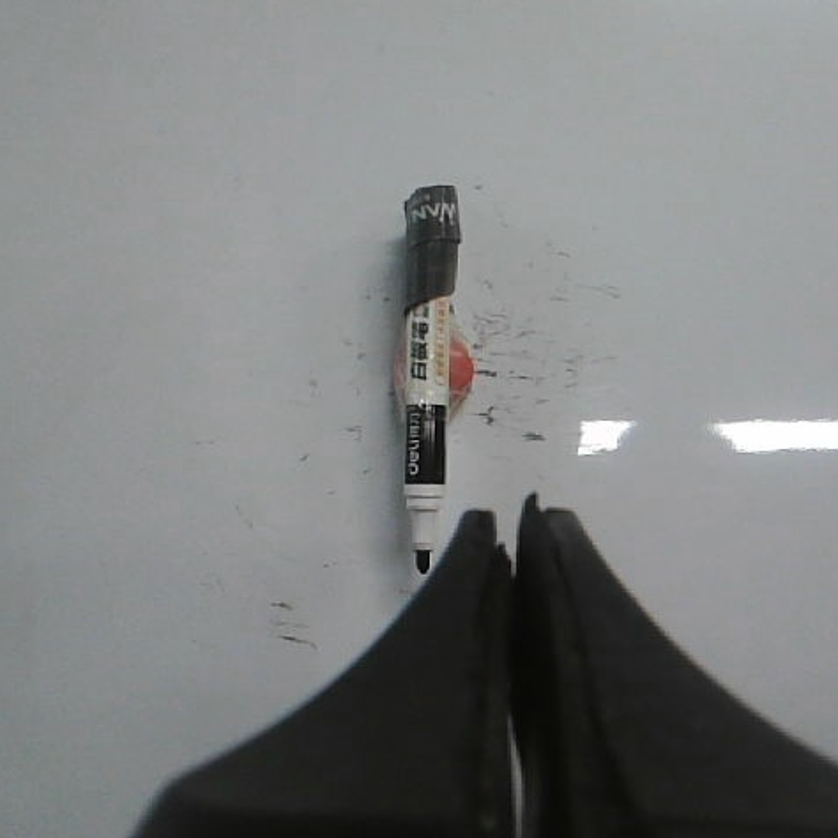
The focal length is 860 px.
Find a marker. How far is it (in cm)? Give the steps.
Location: (425, 391)
Opposite edges: (433, 188), (433, 548)
Apparent span = 548 − 188 = 360 px
Physical span ≈ 13.1 cm
Depth = focal length × physical span ÷ apparent span = 860 × 13.1 ÷ 360 = 31.3 cm
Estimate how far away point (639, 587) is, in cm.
32.7
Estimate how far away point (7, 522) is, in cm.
32.7
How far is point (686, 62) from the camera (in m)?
0.354
